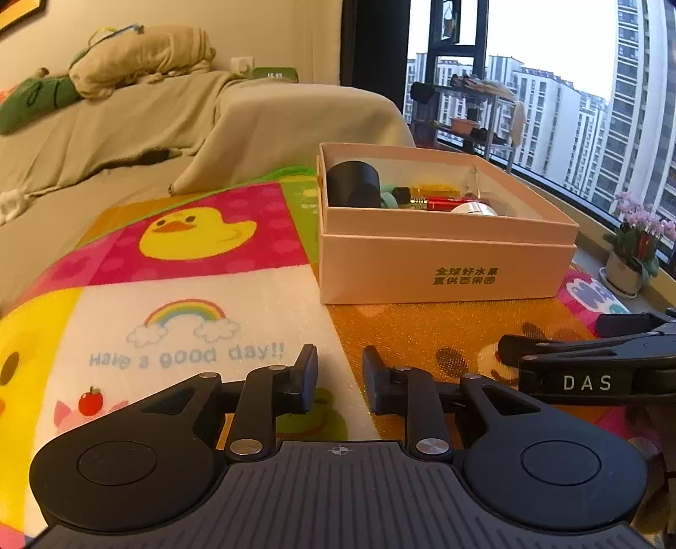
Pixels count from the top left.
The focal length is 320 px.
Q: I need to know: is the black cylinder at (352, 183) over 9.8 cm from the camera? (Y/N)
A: Y
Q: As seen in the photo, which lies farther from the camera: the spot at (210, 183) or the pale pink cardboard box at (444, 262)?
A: the spot at (210, 183)
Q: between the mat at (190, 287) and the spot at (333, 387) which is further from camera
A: the mat at (190, 287)
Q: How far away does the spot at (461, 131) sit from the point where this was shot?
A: 206.4 cm
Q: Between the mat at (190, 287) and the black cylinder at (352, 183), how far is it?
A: 14.9 cm
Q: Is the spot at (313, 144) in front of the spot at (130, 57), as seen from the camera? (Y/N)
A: Y
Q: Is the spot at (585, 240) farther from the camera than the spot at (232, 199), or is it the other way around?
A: the spot at (585, 240)
